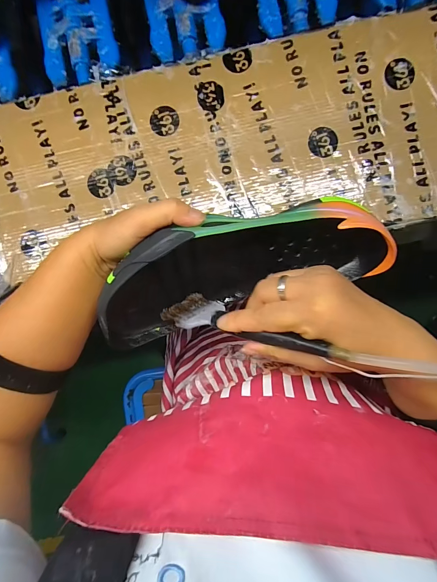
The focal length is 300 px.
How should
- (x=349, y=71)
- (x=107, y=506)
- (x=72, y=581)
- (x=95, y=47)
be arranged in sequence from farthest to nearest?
1. (x=95, y=47)
2. (x=349, y=71)
3. (x=107, y=506)
4. (x=72, y=581)

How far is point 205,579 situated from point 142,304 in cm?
20.2

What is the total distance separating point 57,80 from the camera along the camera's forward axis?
1.284 feet

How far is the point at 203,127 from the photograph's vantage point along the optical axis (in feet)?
1.143

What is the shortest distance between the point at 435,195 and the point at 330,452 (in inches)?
12.36

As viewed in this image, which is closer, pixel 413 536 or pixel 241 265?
pixel 413 536

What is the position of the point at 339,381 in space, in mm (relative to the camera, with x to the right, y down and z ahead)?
(106, 79, 264)

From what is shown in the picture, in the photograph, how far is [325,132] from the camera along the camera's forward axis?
1.123 ft

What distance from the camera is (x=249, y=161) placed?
1.143 feet

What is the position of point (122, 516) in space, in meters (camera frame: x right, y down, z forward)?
(-0.053, 0.125, 0.167)

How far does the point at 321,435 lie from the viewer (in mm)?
198

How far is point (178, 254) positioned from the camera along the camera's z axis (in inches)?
10.39

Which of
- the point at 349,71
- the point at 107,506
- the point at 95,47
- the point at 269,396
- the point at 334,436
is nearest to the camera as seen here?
the point at 107,506

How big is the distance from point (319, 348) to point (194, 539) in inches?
5.03

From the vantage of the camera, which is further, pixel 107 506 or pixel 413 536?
pixel 107 506

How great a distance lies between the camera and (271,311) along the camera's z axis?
0.208 m

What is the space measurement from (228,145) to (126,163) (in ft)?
0.396

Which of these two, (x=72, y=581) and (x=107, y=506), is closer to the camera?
(x=72, y=581)

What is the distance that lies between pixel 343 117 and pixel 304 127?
0.044 meters

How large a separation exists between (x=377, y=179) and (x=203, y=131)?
20.6 centimetres

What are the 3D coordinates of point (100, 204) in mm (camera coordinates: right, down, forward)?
(-141, -103, 359)

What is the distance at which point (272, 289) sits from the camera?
8.73 inches

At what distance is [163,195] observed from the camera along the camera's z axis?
0.354 metres
